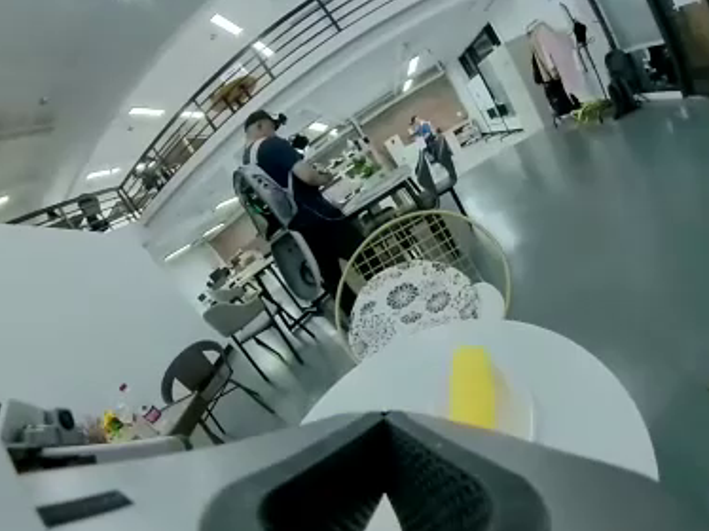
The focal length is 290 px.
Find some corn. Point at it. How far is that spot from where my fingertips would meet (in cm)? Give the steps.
Where the fingertips would meet: at (373, 412), depth ~ 10.7 cm
Corn: at (472, 385), depth ~ 29.4 cm
Ahead = object depth - fingertip depth = 29.4 - 10.7 = 18.7 cm
Right of the fingertips ~ 9.5 cm
Down from the fingertips ~ 6.4 cm
Total distance = sqrt(ahead**2 + right**2 + down**2) = sqrt(18.7**2 + 9.5**2 + 6.4**2) = 21.9 cm
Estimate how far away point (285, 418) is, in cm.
176.0
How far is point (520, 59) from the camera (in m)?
3.461
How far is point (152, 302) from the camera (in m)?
2.737
